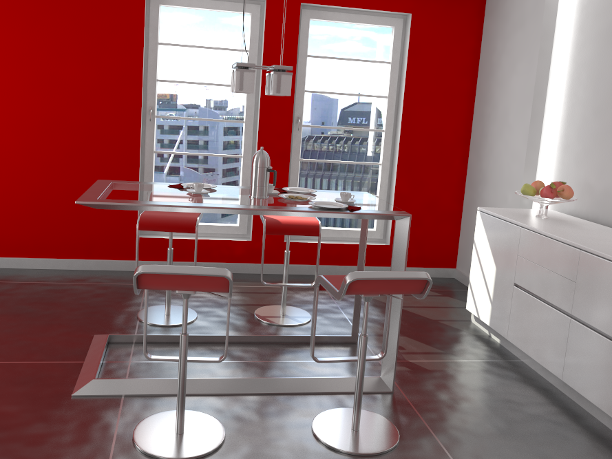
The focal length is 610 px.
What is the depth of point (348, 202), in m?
3.474
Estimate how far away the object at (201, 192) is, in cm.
345.2
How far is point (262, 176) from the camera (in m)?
3.378
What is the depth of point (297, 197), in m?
3.469
